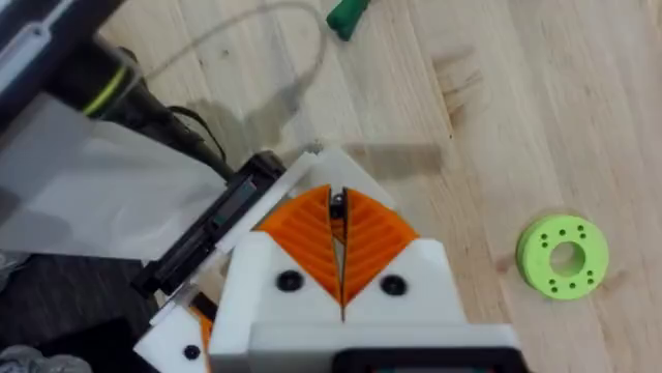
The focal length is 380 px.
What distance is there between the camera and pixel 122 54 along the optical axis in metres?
0.12

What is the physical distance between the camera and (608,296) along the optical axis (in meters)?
0.41

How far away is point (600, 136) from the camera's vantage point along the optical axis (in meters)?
0.40

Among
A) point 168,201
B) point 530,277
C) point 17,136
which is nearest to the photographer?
point 17,136

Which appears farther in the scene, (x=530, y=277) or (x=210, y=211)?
(x=530, y=277)

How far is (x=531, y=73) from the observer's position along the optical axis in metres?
0.40

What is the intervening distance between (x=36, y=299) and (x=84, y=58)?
1.43 metres

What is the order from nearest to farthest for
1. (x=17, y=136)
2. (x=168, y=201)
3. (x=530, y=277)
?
(x=17, y=136)
(x=168, y=201)
(x=530, y=277)

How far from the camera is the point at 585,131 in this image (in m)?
0.40

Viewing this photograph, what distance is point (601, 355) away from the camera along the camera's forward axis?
1.374ft

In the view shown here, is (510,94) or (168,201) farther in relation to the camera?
(510,94)

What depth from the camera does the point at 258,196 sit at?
0.20 metres

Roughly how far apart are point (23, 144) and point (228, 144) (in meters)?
0.29

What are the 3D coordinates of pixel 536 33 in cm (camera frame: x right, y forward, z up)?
(21.0, 39.4, 15.4)

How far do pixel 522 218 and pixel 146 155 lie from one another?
1.242 ft

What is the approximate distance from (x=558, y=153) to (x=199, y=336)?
1.261 ft

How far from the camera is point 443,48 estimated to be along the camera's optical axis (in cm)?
39.3

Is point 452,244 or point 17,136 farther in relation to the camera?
point 452,244

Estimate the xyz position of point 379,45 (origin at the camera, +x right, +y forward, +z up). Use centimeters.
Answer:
(4.5, 39.2, 14.1)

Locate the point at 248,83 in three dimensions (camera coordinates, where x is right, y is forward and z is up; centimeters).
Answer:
(-9.0, 39.4, 10.2)

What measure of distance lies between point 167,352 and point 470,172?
32.1cm

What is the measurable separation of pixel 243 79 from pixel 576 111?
0.35m

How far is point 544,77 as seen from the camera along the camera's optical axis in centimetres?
39.7
